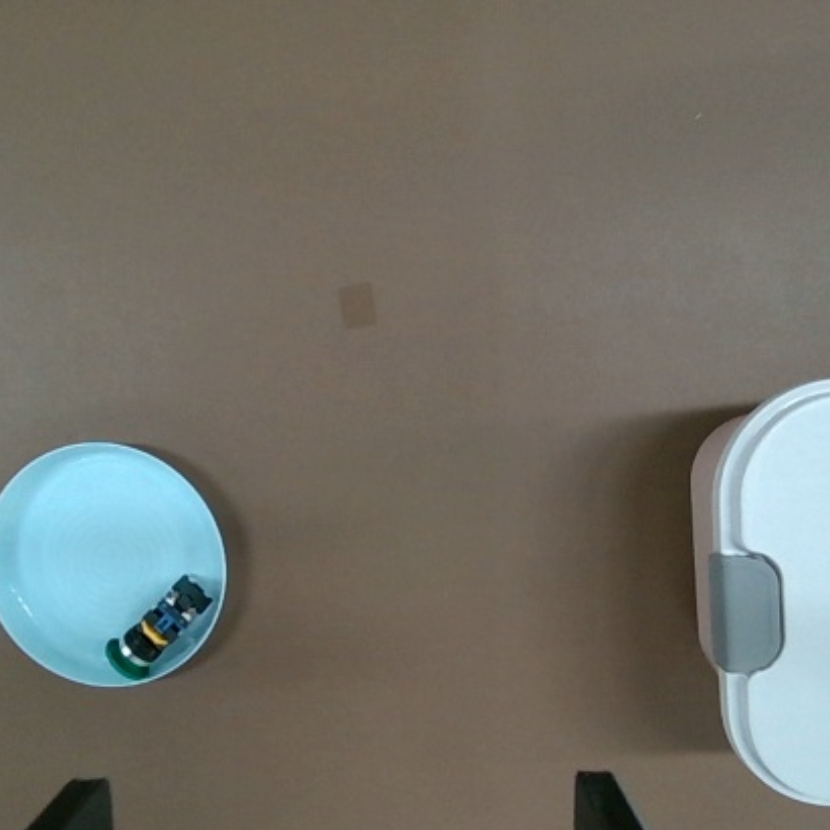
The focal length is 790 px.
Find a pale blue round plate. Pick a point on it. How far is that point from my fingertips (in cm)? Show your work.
Where the fingertips would meet: at (348, 789), depth ≈ 16.4 cm
Pale blue round plate: at (97, 526), depth ≈ 59.0 cm
Ahead = object depth − fingertip depth = 59.0 − 16.4 = 42.6 cm
Right of the fingertips ≈ -21.6 cm
Down from the fingertips ≈ -3.8 cm
Distance = √(ahead² + right² + down²) = √(42.6² + (-21.6)² + (-3.8)²) = 47.9 cm
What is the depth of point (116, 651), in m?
0.573
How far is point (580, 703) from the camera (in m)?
0.587
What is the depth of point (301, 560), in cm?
58.6
